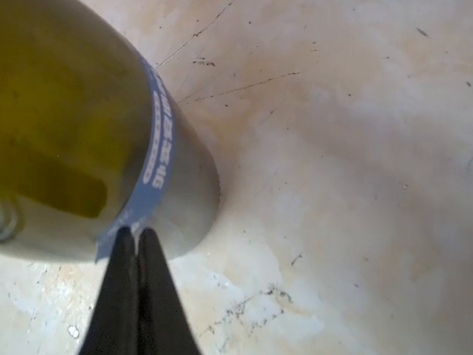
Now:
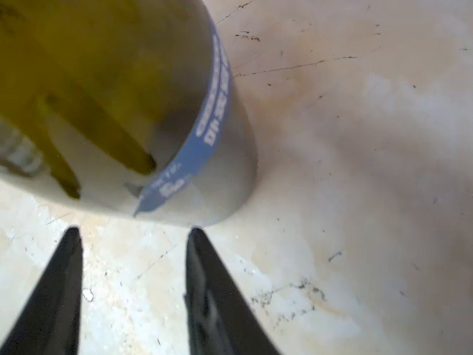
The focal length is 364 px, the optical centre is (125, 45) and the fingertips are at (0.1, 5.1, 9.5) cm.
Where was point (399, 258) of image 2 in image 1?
[351, 253]
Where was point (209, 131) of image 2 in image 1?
[156, 176]
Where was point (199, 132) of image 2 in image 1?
[146, 179]
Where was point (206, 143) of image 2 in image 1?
[155, 188]
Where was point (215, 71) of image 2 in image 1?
[157, 123]
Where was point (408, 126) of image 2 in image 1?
[347, 131]
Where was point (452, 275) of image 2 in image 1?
[396, 262]
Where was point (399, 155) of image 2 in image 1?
[343, 159]
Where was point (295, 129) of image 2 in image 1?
[252, 145]
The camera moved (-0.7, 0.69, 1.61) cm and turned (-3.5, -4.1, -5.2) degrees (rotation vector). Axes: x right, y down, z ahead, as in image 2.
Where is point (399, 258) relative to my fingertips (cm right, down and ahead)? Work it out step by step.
In image 1: (351, 253)
Lens distortion: small
Corrected for the turn = (351, 253) rotated by (3.5, 4.1, 5.2) degrees = (361, 254)
Disparity in x = 361 - 399 = -38 px
Pixels from centre = 361 - 125 = 236 px
Depth = (focal length * move right - pixels from centre * move ahead) / disparity = (364 * (-0.7) - 236 * 1.61) / (-38) = (-254.8 - 379.96) / (-38) = -634.76 / (-38) = 16.7 cm
Right of the camera: about 12.6 cm
Down from the camera: about 9.2 cm
Offset = (right, down, depth) - fingertips = (12.6, 9.2, 16.7) - (0.1, 5.1, 9.5) = (12.5, 4.1, 7.2) cm
If I closed now, would that point be between the fingertips? no
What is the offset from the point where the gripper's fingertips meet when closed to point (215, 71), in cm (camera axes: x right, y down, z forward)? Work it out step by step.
In image 1: (157, 123)
Lens distortion: small
Corrected for the turn = (157, 123) rotated by (3.5, 4.1, 5.2) degrees = (177, 104)
Disparity in x = 177 - 215 = -38 px
Pixels from centre = 177 - 125 = 52 px
Depth = (focal length * move right - pixels from centre * move ahead) / disparity = (364 * (-0.7) - 52 * 1.61) / (-38) = (-254.8 - 83.72) / (-38) = -338.52 / (-38) = 8.9 cm
Right of the camera = (x - centre x) * depth / focal length = (215 - 125) * 8.9 / 364 = 2.2 cm
Down from the camera = (y - centre y) * depth / focal length = (71 - 45) * 8.9 / 364 = 0.6 cm
Offset = (right, down, depth) - fingertips = (2.2, 0.6, 8.9) - (0.1, 5.1, 9.5) = (2.1, -4.5, -0.6) cm
If I closed now, would that point be between the fingertips? no
